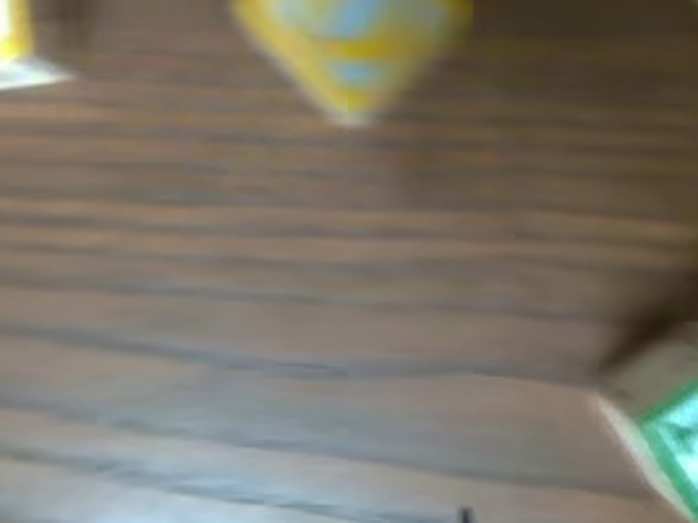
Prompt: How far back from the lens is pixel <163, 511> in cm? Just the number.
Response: 19.8

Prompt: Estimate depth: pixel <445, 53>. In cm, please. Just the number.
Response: 19.2

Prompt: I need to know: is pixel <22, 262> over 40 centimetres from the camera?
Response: no

